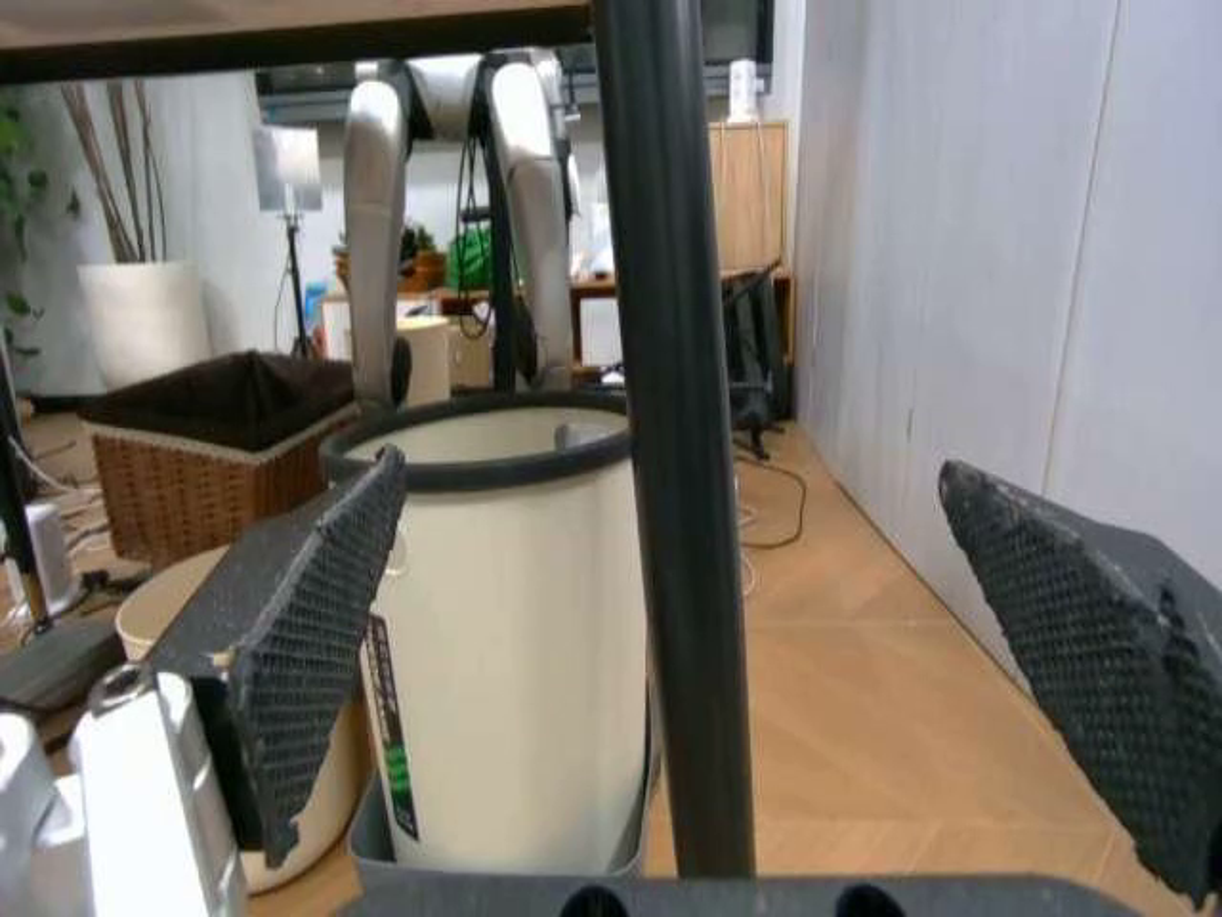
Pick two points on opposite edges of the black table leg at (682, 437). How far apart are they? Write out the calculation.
Real size ≈ 4.3 cm
Edge pixels: (634, 441), (727, 434)
Size in pixels = √((727 − 634)² + (441 − 434)²) = 93 px
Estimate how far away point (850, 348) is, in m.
1.616
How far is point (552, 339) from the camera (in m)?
1.005
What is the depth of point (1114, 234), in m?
0.756
